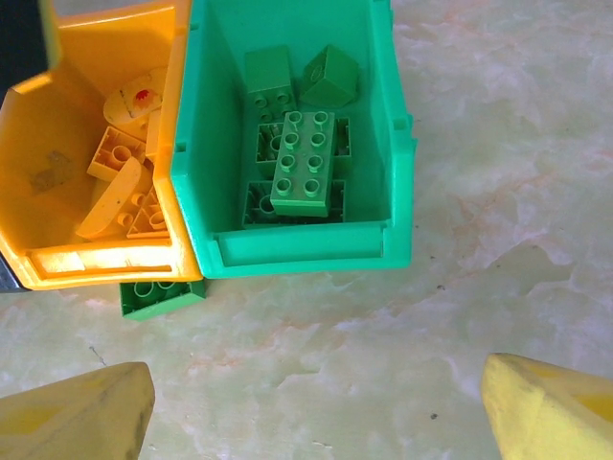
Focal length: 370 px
the orange open-top plastic bin at [96, 259] range from camera - 219 millimeters
pixel [530, 132] range from camera - 252 millimeters
distant one of pixel [232, 146], the green open-top plastic bin at [306, 251] - Pixel [232, 146]
pixel [192, 316] distance to camera - 246 millimeters
pixel [278, 91] range from camera - 260 millimeters
pixel [145, 84] to pixel [263, 377] depth separation - 56 millimeters
pixel [79, 369] range from camera - 246 millimeters
